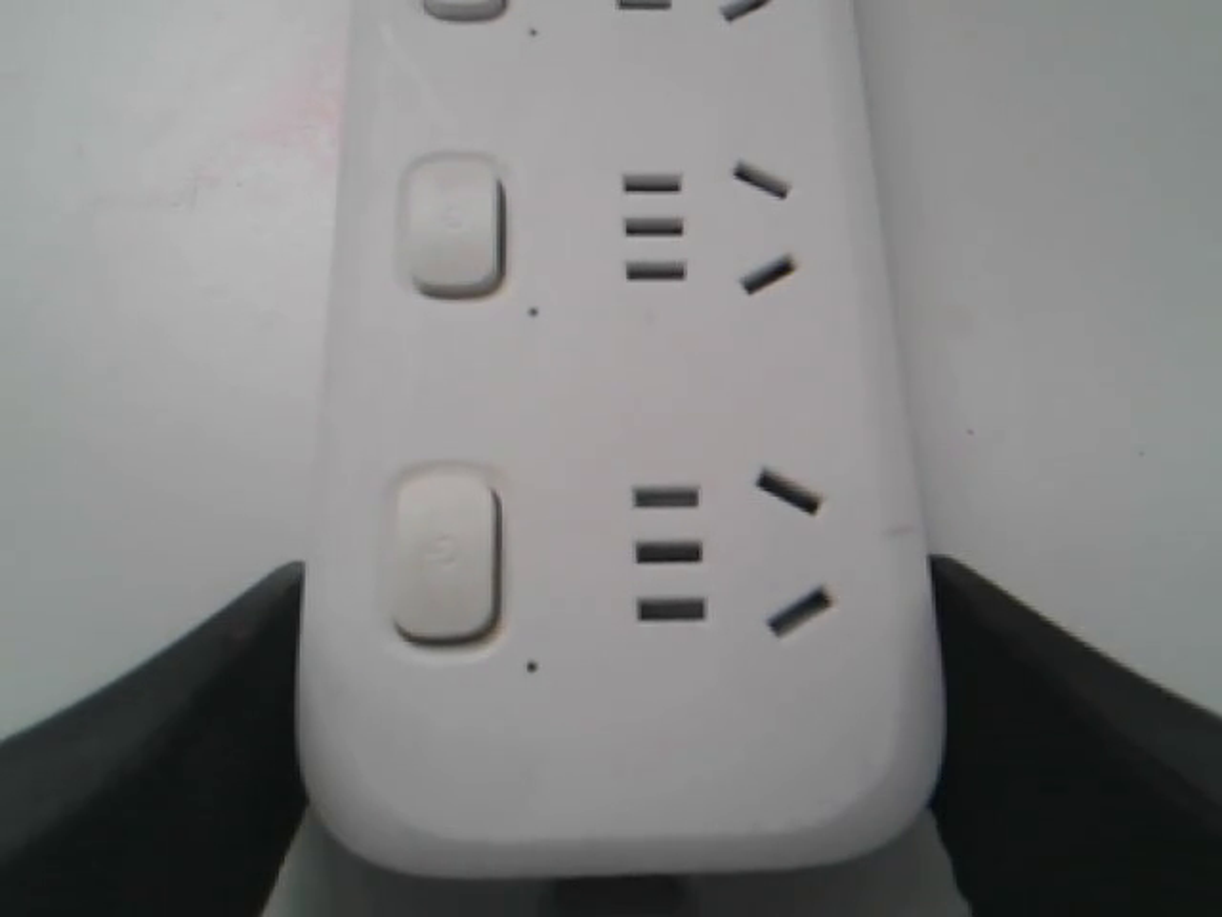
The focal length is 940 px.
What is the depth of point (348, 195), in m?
0.115
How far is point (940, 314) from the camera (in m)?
0.146
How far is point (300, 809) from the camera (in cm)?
10.9
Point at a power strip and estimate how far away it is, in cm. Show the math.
Location: (617, 635)
Opposite edges: (321, 438), (905, 438)
Size in pixels = 905 - 321 = 584 px
Actual size ≈ 6.6 cm
Distance = focal length * actual size / size in pixels = 940 * 6.6 / 584 = 10.6 cm
